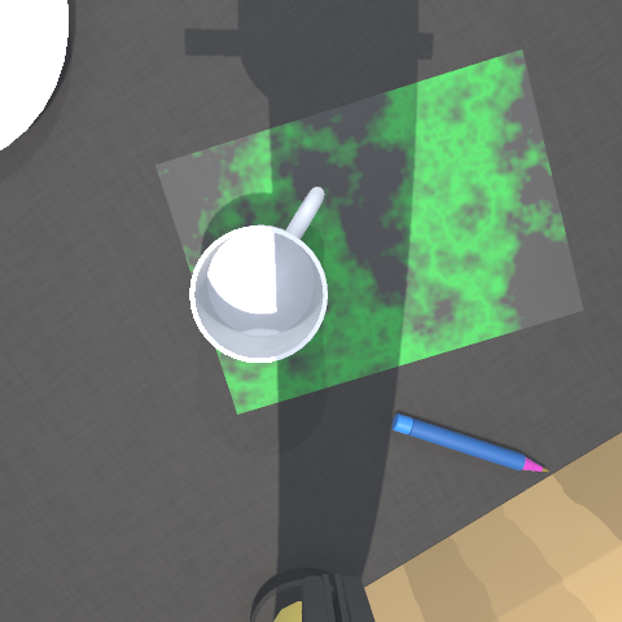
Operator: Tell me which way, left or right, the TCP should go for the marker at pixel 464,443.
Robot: Right, judging by the image.
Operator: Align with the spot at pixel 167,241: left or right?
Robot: Pretty sure it's left.
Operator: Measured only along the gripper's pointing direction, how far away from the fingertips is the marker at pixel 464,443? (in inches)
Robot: 14.4 in ahead.
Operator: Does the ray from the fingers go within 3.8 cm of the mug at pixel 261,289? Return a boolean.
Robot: true
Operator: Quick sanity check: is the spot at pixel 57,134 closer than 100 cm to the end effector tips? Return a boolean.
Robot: true
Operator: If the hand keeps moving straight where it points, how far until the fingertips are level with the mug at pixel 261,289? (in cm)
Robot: 37.6 cm ahead.
